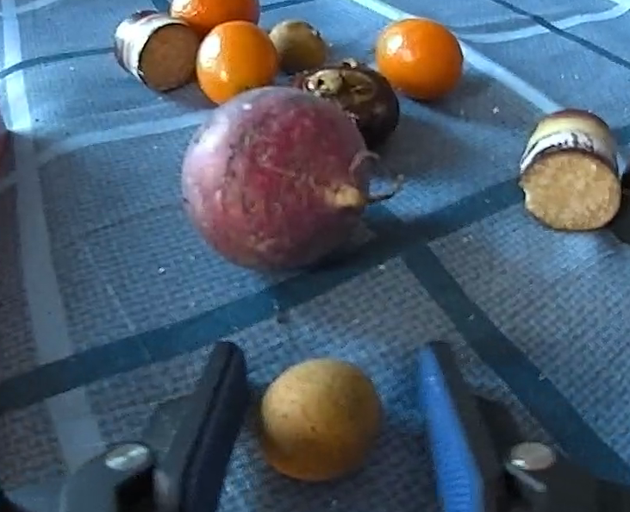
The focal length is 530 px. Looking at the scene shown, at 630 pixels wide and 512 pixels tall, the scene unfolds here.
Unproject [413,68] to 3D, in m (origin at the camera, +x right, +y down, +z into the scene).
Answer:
(0.040, -0.076, 0.203)

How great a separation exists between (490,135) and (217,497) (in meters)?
0.169

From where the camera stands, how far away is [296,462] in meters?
0.097

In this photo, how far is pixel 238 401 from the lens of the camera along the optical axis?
0.107 m

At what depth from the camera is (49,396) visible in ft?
0.386

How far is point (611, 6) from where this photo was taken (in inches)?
12.50

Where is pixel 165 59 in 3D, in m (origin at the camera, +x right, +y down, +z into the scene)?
(-0.067, -0.087, 0.217)

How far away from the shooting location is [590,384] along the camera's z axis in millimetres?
121

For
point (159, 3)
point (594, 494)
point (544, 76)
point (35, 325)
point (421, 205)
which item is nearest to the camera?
point (594, 494)

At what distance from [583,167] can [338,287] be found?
0.267 ft

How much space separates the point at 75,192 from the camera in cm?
17.2

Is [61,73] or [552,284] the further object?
[61,73]

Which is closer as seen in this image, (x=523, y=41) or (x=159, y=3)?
(x=523, y=41)

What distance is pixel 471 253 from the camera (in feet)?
0.505

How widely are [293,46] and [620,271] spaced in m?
0.164

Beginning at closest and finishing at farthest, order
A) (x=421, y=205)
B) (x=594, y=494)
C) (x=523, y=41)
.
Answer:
(x=594, y=494) < (x=421, y=205) < (x=523, y=41)

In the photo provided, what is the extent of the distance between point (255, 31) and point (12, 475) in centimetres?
18.2

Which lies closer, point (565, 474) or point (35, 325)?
point (565, 474)

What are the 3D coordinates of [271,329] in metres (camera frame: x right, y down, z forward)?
(-0.011, 0.019, 0.135)

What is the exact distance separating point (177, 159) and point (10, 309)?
8.3cm

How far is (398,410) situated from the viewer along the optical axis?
12.0 cm

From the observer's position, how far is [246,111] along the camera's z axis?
126 mm

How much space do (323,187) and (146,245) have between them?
2.53 inches
